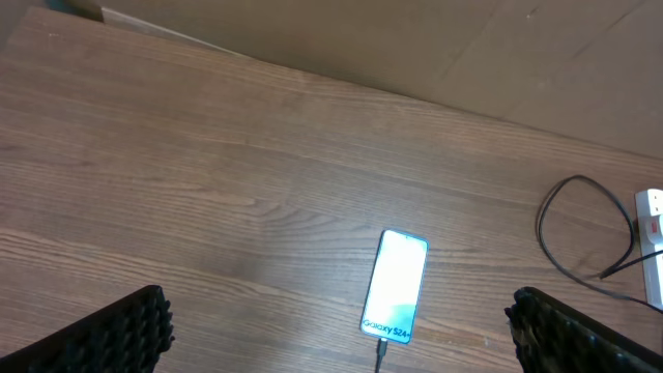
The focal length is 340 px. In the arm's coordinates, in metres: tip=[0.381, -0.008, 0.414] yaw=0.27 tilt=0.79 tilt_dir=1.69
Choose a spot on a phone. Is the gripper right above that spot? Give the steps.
Phone: at (392, 298)
Spot straight below the gripper: (286, 302)
Offset right in the image: about 0.157 m
Offset up in the image: about 0.005 m
Image right, in the arm's axes = (cos(yaw), sin(yaw)) = (cos(0.27), sin(0.27)) = (0.964, 0.267)
Image up, in the arm's axes = (-sin(yaw), cos(yaw)) = (-0.267, 0.964)
Move = offset right * image right + offset up * image up = 0.157 * (0.964, 0.267) + 0.005 * (-0.267, 0.964) = (0.150, 0.047) m
New position = tip + move = (0.381, -0.008) + (0.150, 0.047) = (0.531, 0.039) m
Distance to move = sqrt(0.150^2 + 0.047^2) = 0.157 m
Lined up (within 0.02 m)? 0.157 >= 0.02, so no
